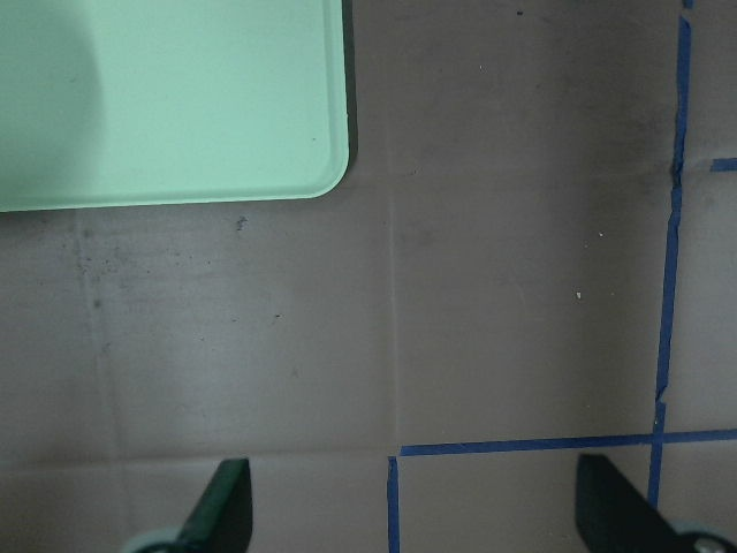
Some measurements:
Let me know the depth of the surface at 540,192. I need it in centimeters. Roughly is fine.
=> 43 centimeters.
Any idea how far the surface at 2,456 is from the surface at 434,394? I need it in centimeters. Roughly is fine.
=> 38 centimeters.
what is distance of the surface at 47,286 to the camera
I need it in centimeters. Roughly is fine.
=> 44 centimeters.
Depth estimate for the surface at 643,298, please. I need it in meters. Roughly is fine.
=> 0.46 meters.
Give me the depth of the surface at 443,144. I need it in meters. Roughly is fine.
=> 0.42 meters.
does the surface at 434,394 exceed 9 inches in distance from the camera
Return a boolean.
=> True
